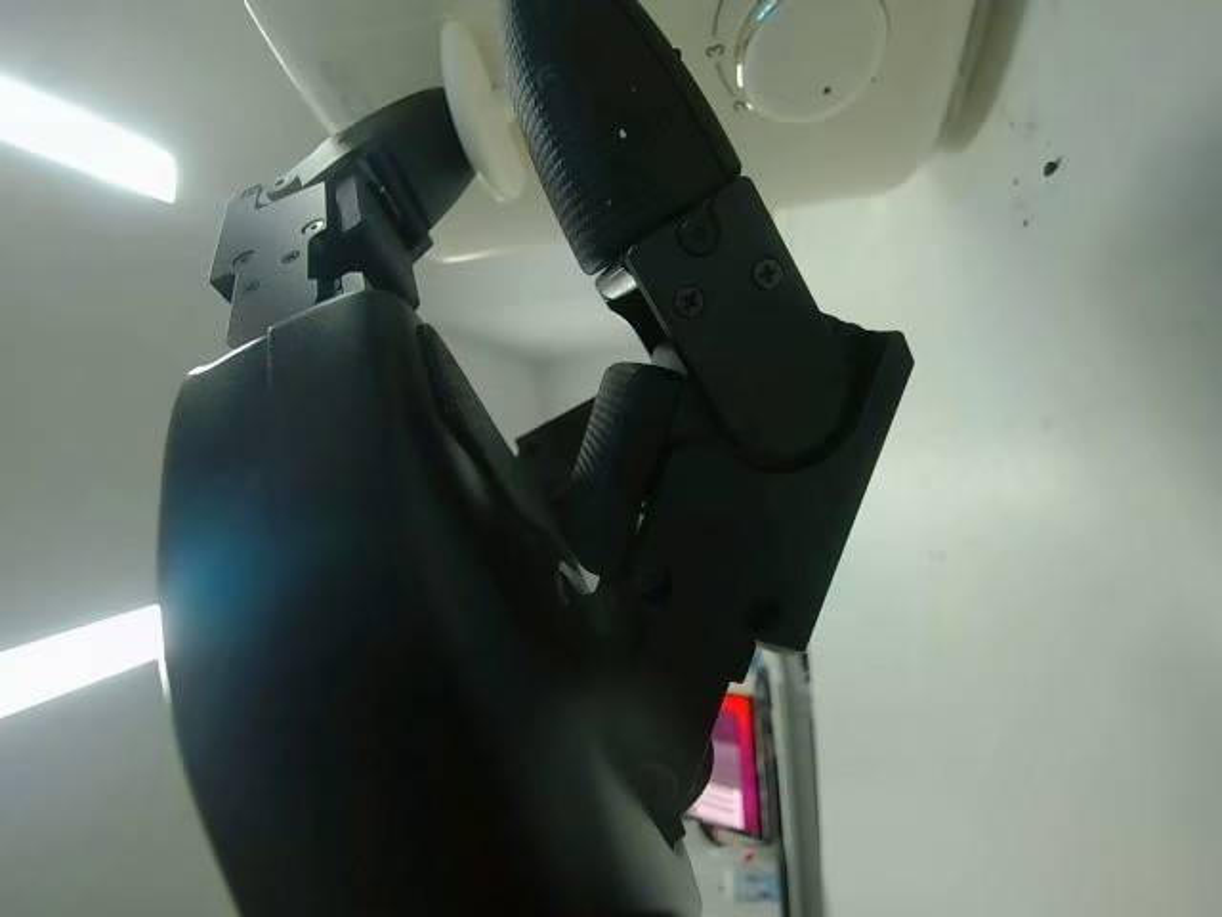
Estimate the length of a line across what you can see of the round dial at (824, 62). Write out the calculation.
Actual size ≈ 2.9 cm
Opposite edges: (736, 62), (881, 62)
Apparent size = 881 − 736 = 145 px
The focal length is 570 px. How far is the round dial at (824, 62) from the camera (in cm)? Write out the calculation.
Depth = focal length × actual size / apparent size = 570 × 2.9 / 145 = 11.4 cm
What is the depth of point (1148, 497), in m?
0.096
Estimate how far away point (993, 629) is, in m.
0.162
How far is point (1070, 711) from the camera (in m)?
0.125
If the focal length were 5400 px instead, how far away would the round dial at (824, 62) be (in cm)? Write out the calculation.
Depth = focal length × actual size / apparent size = 5400 × 2.9 / 145 = 108.0 cm
